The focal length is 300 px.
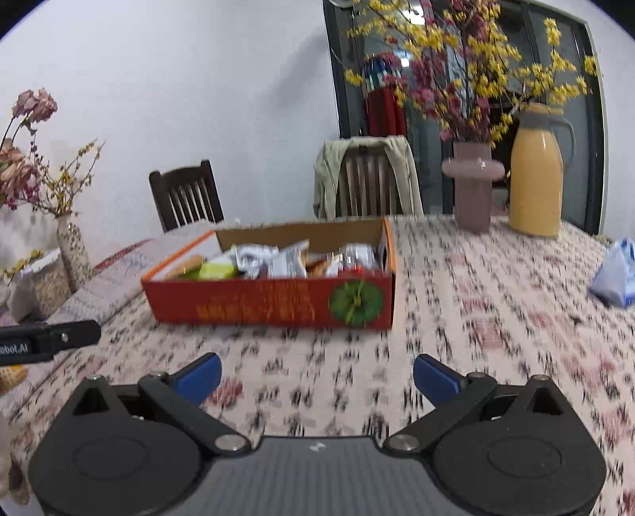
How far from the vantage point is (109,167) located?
72.5 centimetres

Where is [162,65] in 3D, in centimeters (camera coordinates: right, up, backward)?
(-67.1, 94.9, -86.7)

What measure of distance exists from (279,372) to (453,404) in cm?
22.8

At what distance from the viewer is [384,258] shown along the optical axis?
1.402ft

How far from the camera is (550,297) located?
0.324 meters

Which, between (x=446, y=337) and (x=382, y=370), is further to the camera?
(x=446, y=337)

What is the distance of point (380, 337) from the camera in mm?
308

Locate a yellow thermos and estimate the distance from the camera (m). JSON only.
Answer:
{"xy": [535, 170], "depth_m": 0.484}

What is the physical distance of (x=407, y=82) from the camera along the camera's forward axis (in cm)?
50.9

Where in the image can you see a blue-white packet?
[614, 273]

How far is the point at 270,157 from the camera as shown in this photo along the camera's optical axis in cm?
186.3

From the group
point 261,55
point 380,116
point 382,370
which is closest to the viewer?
point 382,370

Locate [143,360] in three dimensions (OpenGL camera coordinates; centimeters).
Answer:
(-21.4, -9.0, -30.8)

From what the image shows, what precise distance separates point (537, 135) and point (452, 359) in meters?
0.571

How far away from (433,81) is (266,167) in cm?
156.6

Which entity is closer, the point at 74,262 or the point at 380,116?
the point at 74,262

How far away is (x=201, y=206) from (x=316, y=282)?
1135mm

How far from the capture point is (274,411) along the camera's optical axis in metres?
0.233

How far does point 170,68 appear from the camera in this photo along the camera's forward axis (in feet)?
3.011
